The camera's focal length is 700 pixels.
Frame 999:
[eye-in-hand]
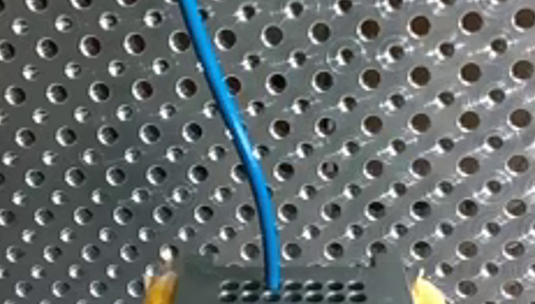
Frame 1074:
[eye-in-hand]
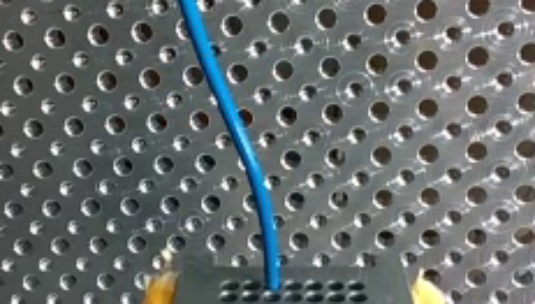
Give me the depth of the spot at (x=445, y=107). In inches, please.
Around 11.6 in.
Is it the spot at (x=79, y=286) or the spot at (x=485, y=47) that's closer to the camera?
The spot at (x=485, y=47).
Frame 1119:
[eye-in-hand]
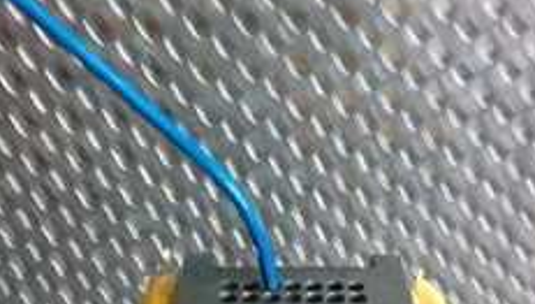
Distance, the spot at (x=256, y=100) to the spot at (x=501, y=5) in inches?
Around 4.3 in.
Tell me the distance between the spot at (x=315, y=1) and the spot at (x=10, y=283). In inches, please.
Around 8.2 in.
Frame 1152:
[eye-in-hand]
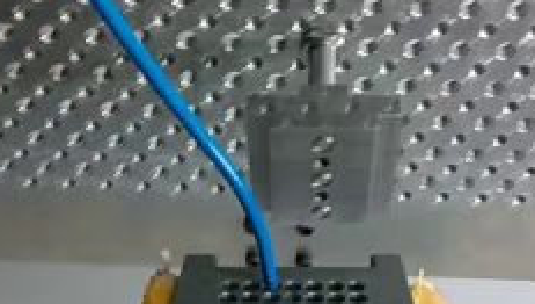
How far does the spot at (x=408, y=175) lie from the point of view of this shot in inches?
Around 14.2 in.
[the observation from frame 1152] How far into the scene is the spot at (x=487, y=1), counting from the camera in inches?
Around 11.6 in.
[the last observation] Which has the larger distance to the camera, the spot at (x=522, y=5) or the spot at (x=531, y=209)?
The spot at (x=531, y=209).
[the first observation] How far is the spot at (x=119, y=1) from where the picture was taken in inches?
Around 11.9 in.
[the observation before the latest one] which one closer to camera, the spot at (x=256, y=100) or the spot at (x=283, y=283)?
The spot at (x=283, y=283).
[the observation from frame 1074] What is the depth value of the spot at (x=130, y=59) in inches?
Around 12.5 in.
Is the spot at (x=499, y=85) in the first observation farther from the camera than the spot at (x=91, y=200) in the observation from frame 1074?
No.
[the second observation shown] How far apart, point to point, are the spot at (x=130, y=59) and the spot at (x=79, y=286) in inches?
Around 4.7 in.
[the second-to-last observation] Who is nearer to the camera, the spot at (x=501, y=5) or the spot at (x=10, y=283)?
The spot at (x=501, y=5).
